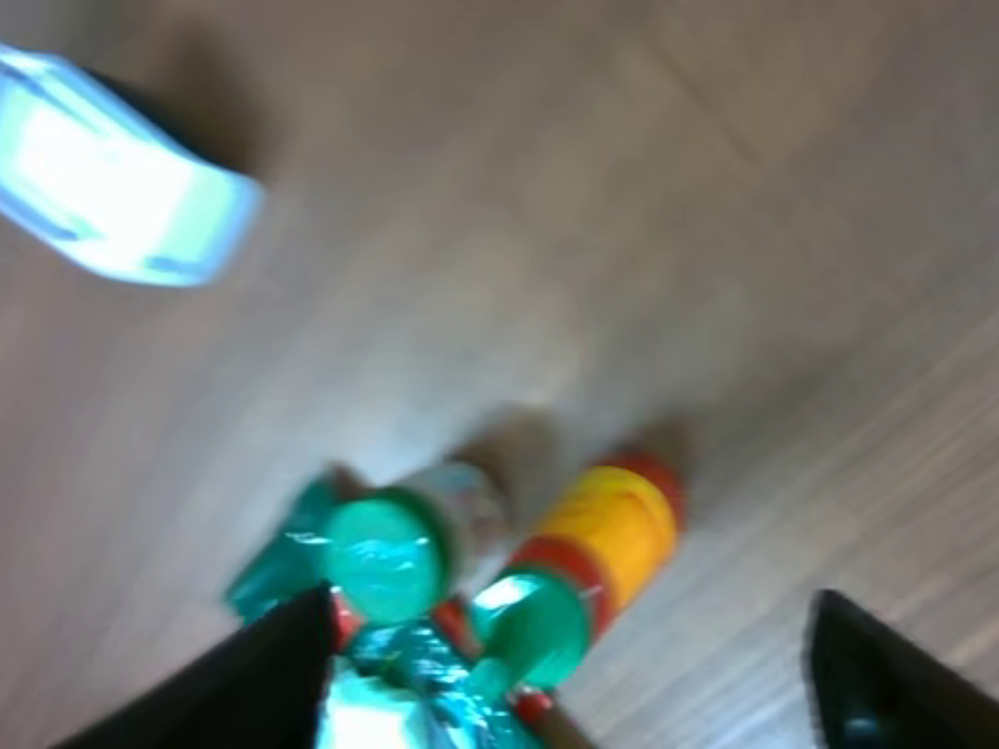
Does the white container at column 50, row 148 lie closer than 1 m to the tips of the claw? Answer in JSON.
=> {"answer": true}
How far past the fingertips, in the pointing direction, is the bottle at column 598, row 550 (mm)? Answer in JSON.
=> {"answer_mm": 137}
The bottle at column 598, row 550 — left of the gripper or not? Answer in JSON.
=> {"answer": false}
